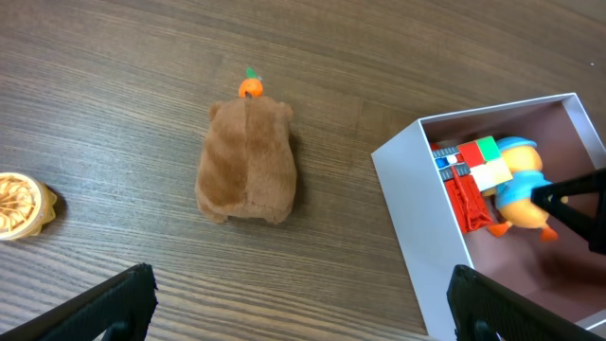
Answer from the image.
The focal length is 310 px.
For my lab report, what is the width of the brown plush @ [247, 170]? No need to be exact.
Looks like 7 cm.
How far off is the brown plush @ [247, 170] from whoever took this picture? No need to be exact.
Approximately 22 cm.
